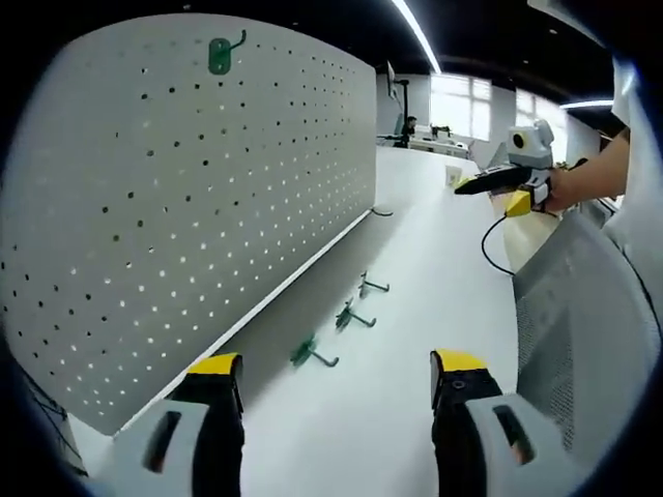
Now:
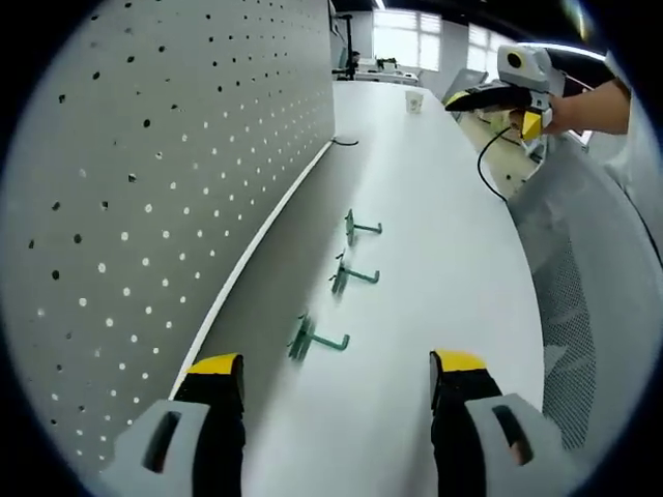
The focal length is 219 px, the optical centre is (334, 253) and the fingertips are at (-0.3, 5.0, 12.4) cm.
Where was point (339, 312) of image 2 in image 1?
[338, 340]
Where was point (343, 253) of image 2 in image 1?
[351, 300]
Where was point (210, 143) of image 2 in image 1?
[255, 207]
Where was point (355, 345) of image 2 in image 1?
[346, 366]
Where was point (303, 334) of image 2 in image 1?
[305, 348]
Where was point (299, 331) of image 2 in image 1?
[303, 344]
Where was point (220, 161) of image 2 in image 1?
[260, 222]
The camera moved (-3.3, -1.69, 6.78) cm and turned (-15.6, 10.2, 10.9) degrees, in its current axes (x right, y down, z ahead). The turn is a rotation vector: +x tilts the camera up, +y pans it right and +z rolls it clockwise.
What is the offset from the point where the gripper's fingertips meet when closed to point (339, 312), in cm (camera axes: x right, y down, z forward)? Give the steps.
Same point in image 1: (338, 340)
Lens distortion: too large to triangulate
Depth ≈ 19.5 cm
Right of the camera ≈ 0.4 cm
Down from the camera ≈ 5.4 cm
From the fingertips = (right, down, depth) - fingertips = (0.4, 5.4, 19.5) - (-0.3, 5.0, 12.4) = (0.7, 0.4, 7.1) cm
Between the fingers? no
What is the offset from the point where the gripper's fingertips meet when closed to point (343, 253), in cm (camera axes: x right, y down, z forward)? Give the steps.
Same point in image 1: (351, 300)
Lens distortion: small
With the camera's turn undone = (351, 300) rotated by (15.6, -10.2, -10.9) degrees = (315, 240)
Disparity in x = 315 - 343 = -28 px
Pixels from centre = 315 - 334 = -19 px
Depth = (focal length · move right - pixels from centre · move ahead) / disparity = (219 · (-3.3) - (-19) · 6.78) / (-28) = (-722.7 - (-128.82)) / (-28) = -593.88 / (-28) = 21.2 cm
Right of the camera = (x - centre x) · depth / focal length = (343 - 334) · 21.2 / 219 = 0.9 cm
Down from the camera = (y - centre y) · depth / focal length = (253 - 253) · 21.2 / 219 = 0.0 cm
From the fingertips = (right, down, depth) - fingertips = (0.9, 0.0, 21.2) - (-0.3, 5.0, 12.4) = (1.2, -5.0, 8.8) cm
Between the fingers? no
